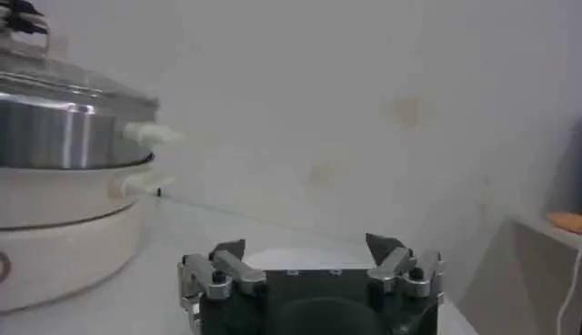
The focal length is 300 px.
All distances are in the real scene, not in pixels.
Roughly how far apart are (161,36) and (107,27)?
0.13m

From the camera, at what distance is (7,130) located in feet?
0.79

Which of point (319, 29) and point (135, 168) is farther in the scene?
point (319, 29)

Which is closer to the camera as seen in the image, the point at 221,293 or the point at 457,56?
the point at 221,293

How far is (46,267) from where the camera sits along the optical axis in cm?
28.9

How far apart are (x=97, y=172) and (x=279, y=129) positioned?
41.3 centimetres

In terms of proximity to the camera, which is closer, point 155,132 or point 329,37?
point 155,132

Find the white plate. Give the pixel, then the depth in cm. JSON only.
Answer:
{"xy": [291, 259], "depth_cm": 49.9}

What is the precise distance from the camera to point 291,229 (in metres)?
0.68

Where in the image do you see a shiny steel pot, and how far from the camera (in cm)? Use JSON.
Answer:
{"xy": [63, 137], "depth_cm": 26.6}

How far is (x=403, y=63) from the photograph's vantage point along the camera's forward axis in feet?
2.03

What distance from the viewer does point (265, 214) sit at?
0.69m

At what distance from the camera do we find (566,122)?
2.023 feet

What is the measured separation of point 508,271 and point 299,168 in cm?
53.4

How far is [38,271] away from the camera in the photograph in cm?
28.6

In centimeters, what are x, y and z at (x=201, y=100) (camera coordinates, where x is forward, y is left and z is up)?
(67.4, 20.9, 16.2)

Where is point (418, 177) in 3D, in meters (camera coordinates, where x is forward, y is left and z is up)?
(0.653, -0.277, -0.014)

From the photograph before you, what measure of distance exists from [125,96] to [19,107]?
3.49 inches

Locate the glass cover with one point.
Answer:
(54, 78)

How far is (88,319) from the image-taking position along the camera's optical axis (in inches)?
11.81
